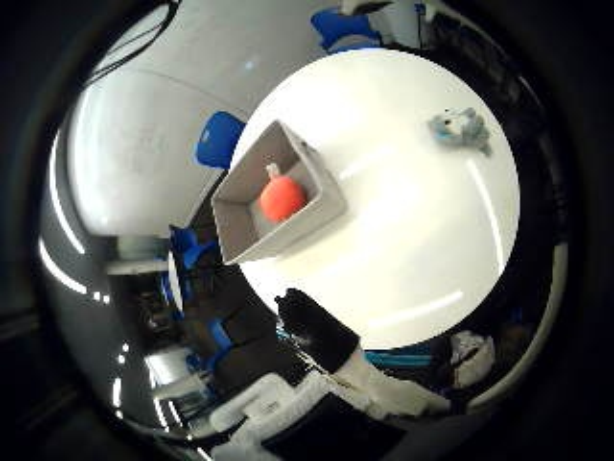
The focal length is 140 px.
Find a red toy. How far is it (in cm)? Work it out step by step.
Pixel: (283, 196)
Edge pixels: (261, 209), (291, 179)
Size in the image = √((291 − 261)² + (209 − 179)²) = 42 px
True size ≈ 10.6 cm
Depth = focal length × true size / size in the image = 140 × 10.6 / 42 = 35.3 cm
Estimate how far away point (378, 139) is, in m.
0.306
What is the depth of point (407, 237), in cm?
27.3
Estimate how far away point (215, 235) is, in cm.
231.5
